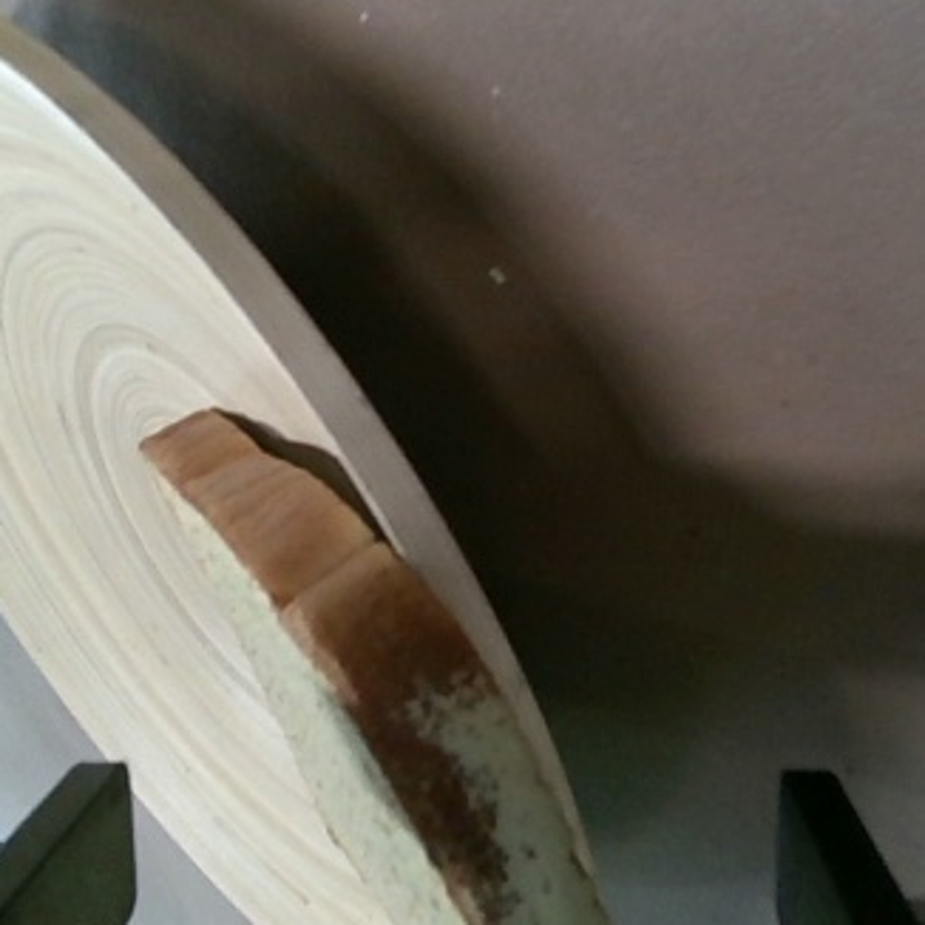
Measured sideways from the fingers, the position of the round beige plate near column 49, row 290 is 10.7 centimeters left.
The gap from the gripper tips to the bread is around 2.9 centimeters.
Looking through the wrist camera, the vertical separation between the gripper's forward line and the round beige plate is 7.2 centimeters up.
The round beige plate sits 26.6 centimeters from the camera.
